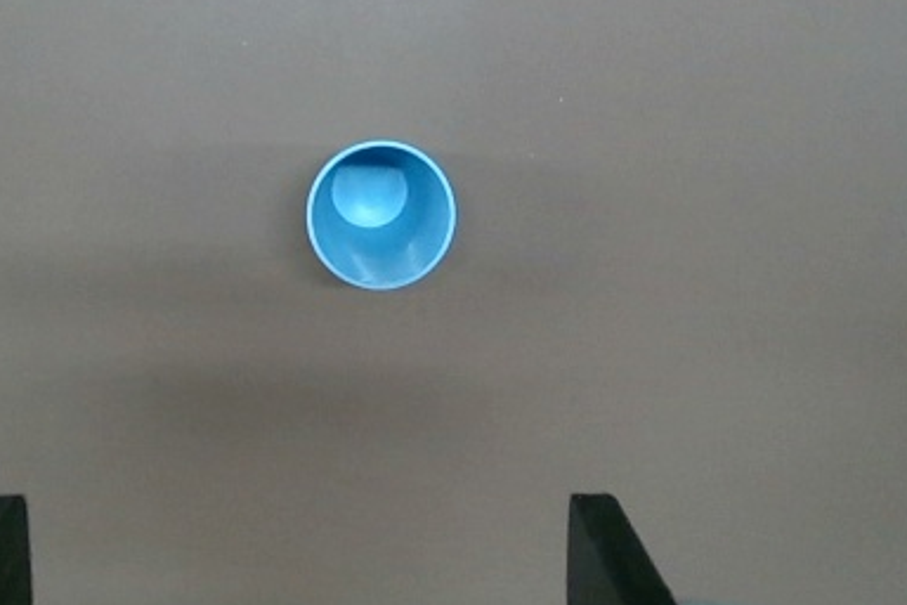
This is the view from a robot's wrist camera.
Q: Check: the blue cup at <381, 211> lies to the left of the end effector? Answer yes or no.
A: No.
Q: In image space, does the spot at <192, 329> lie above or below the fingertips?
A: The spot at <192, 329> appears above the fingertips in the photo.
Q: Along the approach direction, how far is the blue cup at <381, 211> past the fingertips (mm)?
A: Close to 412 millimetres.
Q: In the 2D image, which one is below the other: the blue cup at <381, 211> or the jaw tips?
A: The jaw tips appear below the blue cup at <381, 211> in the 2D image.
